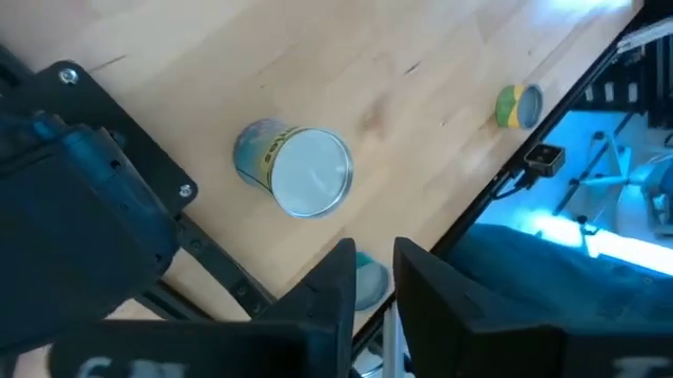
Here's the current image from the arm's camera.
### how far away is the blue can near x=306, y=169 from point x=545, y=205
215.7 centimetres.

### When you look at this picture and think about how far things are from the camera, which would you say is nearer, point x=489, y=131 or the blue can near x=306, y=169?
The blue can near x=306, y=169.

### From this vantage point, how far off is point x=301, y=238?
37.1 centimetres.

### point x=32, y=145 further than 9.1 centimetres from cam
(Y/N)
Y.

